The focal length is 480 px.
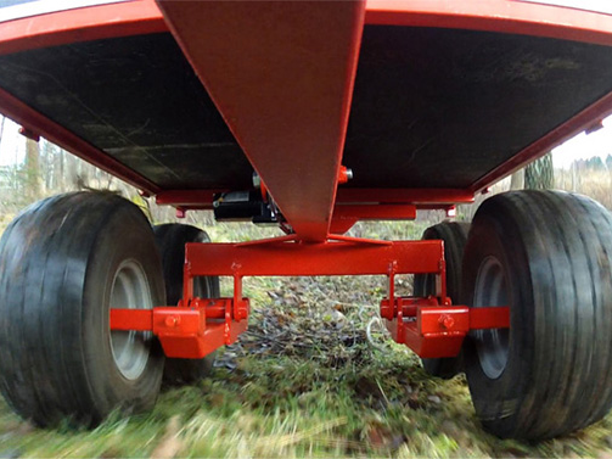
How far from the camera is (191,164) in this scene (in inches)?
112

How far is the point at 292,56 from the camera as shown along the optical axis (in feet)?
2.32

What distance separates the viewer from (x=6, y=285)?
1.91m

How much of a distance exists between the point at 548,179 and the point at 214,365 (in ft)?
16.6

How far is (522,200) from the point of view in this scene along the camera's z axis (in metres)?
2.23

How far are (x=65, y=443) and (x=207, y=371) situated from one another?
1504 mm

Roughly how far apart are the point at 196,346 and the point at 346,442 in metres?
0.80

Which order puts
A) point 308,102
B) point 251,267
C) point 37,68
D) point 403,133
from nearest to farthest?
point 308,102, point 37,68, point 403,133, point 251,267

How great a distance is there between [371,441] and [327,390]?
32.0 inches

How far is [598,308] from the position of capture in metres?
1.93

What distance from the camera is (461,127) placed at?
222cm

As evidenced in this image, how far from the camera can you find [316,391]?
2724 millimetres

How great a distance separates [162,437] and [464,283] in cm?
177

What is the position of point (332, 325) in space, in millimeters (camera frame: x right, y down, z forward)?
(299, 1079, 5415)

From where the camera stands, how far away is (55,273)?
192cm

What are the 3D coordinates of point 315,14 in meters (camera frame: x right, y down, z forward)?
(0.01, -0.28, 0.63)

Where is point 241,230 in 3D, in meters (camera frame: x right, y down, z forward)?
(-1.56, 0.03, 11.61)

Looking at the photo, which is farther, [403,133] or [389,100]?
[403,133]

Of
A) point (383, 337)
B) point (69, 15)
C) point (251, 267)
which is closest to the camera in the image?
point (69, 15)

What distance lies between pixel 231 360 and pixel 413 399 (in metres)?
1.53

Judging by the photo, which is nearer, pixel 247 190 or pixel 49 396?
pixel 49 396

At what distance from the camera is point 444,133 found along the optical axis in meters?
2.30
